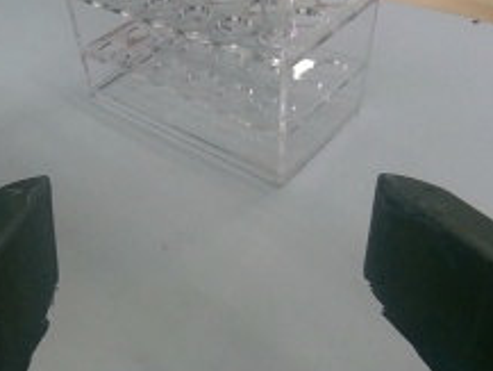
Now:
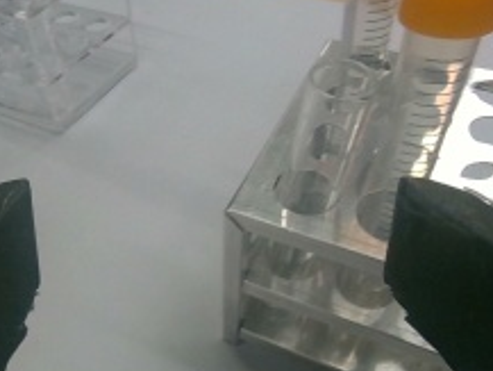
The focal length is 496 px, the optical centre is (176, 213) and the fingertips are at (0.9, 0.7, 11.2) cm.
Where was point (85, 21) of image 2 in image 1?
[317, 62]
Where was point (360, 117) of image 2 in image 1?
out of view
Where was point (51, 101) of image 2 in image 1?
[280, 152]
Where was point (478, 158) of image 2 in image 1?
out of view
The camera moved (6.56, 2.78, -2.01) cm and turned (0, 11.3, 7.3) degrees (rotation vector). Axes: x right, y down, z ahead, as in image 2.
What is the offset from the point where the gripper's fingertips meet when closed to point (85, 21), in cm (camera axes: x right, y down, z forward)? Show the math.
Same point in image 1: (317, 62)
Lens distortion: small
Corrected for the turn = (317, 62) rotated by (0, -11.3, -7.3) degrees = (196, 57)
Shift in x = 196 − 85 = 111 px
Pixels from centre = 196 − 176 = 20 px
Depth = (focal length × move right − pixels from centre × move ahead) / shift = (496 × 6.56 − 20 × (-2.01)) / 111 = (3253.76 − (-40.2)) / 111 = 3293.96 / 111 = 29.7 cm
Right of the camera = (x − centre x) × depth / focal length = (85 − 176) × 29.7 / 496 = -5.4 cm
Down from the camera = (y − centre y) × depth / focal length = (21 − 213) × 29.7 / 496 = -11.5 cm
From the fingertips = (right, down, depth) − fingertips = (-5.4, -11.5, 29.7) − (0.9, 0.7, 11.2) = (-6.3, -12.2, 18.5) cm
If I closed now, would that point be between the fingertips? no
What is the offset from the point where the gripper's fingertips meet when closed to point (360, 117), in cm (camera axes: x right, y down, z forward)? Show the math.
Same point in image 1: out of view, so can't triangulate
Depth by eye ≈ 15.8 cm
Right of the camera = (x − centre x) × depth / focal length = (360 − 176) × 15.8 / 496 = 5.9 cm
Down from the camera = (y − centre y) × depth / focal length = (117 − 213) × 15.8 / 496 = -3.1 cm
From the fingertips = (right, down, depth) − fingertips = (5.9, -3.1, 15.8) − (0.9, 0.7, 11.2) = (5.0, -3.8, 4.6) cm
If I closed now, would that point be between the fingertips? no
